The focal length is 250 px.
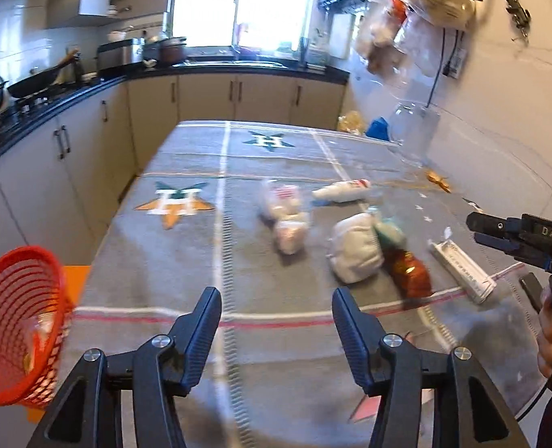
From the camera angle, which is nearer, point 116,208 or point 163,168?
point 163,168

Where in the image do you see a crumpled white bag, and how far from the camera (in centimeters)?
(355, 249), 22.9 centimeters

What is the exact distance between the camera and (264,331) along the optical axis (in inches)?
7.57

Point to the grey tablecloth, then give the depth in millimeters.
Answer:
[182, 265], 231 millimeters

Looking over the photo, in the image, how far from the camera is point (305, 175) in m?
0.411

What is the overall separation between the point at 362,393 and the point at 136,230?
282 mm

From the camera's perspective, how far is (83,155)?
885mm

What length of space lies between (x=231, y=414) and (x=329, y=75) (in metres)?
1.753

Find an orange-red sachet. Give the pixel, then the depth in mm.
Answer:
(408,270), 230 mm

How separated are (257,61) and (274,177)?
1.707 meters

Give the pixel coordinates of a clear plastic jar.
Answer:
(416, 132)

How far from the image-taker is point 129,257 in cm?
22.4

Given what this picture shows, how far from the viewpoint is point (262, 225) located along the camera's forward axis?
29.6 centimetres

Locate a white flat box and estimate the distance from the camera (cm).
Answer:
[461,270], 25.8 cm

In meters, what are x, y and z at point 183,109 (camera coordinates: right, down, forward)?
(-0.593, -0.737, 1.398)

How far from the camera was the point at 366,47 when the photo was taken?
3.064 ft

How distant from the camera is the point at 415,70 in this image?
0.751 metres

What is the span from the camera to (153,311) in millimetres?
185

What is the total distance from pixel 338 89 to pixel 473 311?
1.578 metres

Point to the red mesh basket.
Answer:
(13, 322)

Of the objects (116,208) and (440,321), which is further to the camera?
(116,208)

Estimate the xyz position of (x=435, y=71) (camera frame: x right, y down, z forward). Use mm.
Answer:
(566, -548, 623)

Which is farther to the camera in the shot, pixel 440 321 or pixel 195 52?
pixel 195 52
